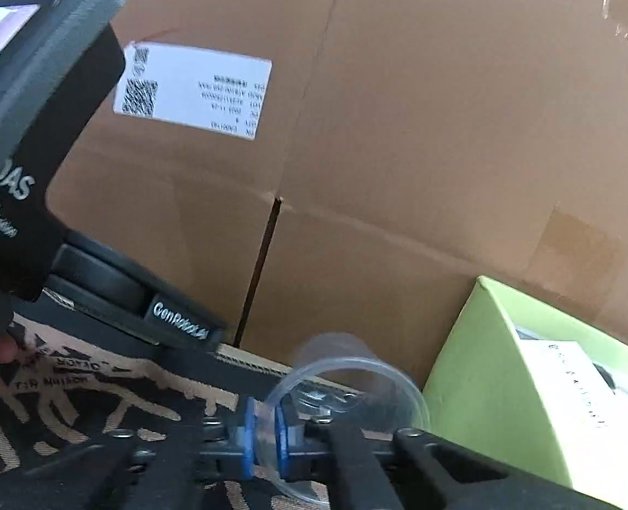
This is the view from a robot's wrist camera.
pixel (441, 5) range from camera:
17.0 centimeters
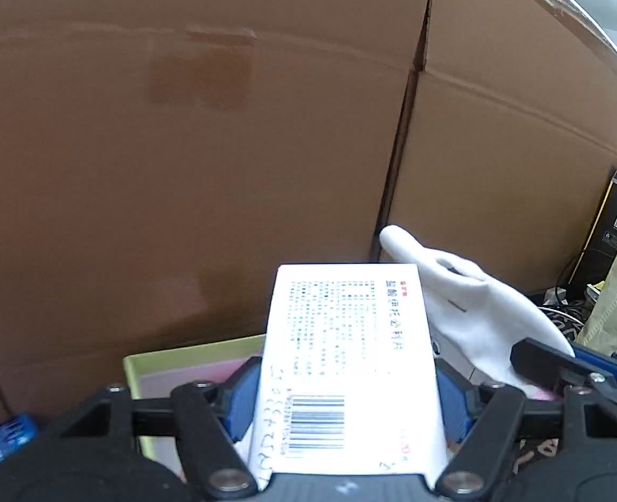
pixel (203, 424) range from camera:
7.8 centimeters
